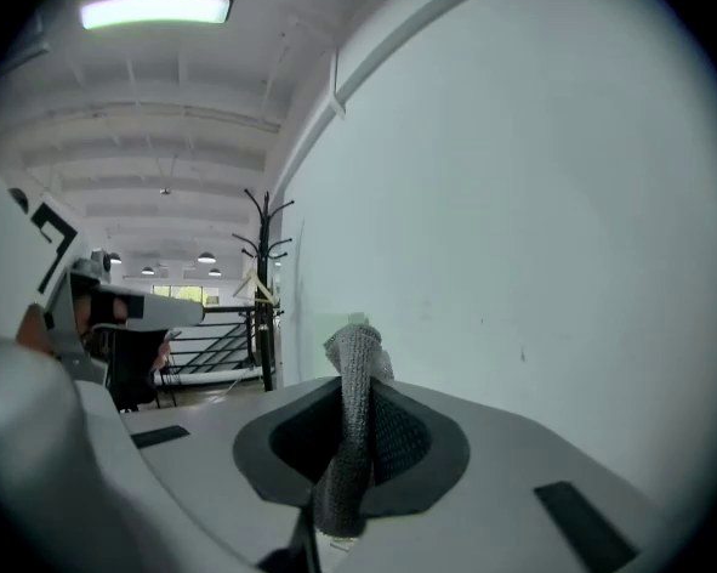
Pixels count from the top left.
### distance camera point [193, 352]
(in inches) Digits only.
82.6

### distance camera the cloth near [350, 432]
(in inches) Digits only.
3.3

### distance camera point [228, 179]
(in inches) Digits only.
133.7

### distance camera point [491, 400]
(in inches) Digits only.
10.7

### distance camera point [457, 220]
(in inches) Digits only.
13.8

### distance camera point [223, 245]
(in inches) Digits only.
183.0

